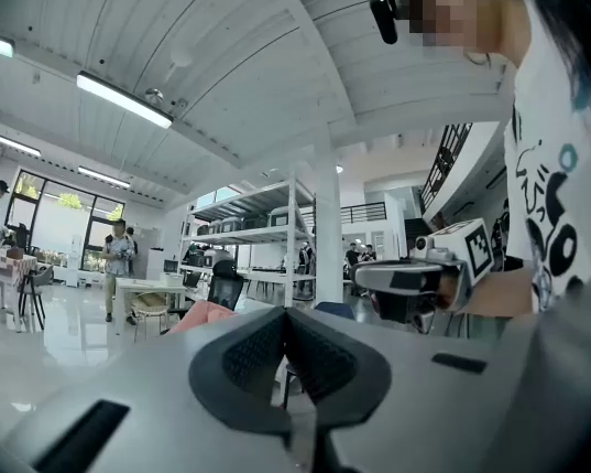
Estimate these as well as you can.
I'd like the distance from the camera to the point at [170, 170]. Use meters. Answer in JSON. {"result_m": 2.774}
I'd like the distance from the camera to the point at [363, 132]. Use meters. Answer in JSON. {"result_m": 1.708}
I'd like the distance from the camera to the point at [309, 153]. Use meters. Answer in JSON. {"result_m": 2.127}
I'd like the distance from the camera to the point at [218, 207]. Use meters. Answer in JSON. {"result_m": 2.029}
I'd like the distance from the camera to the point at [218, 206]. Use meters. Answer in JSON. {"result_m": 2.004}
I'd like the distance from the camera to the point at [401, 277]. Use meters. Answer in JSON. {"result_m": 0.167}
